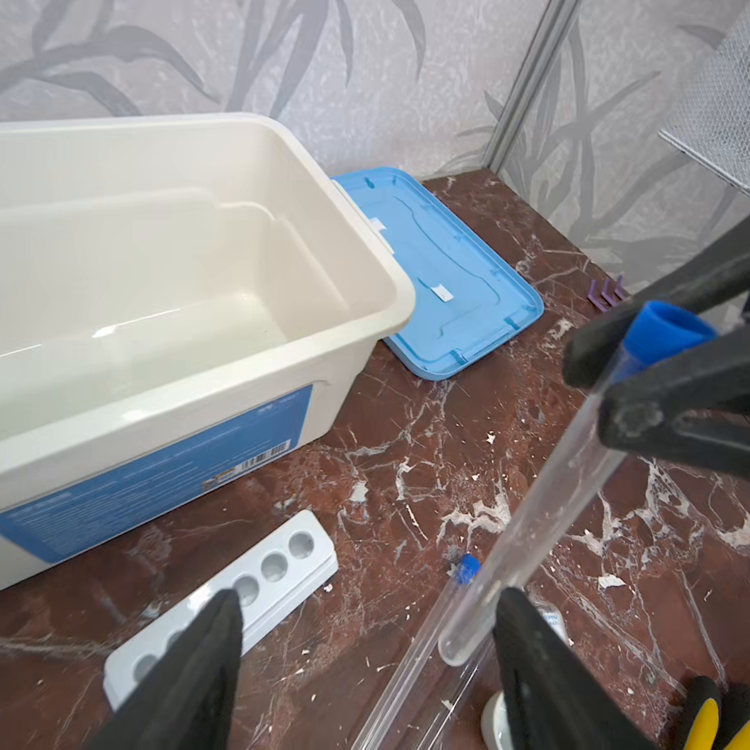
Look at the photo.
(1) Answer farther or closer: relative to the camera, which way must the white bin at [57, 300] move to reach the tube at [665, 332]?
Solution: closer
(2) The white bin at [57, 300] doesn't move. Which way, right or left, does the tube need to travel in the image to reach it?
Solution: left
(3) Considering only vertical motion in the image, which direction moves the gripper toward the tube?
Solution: up
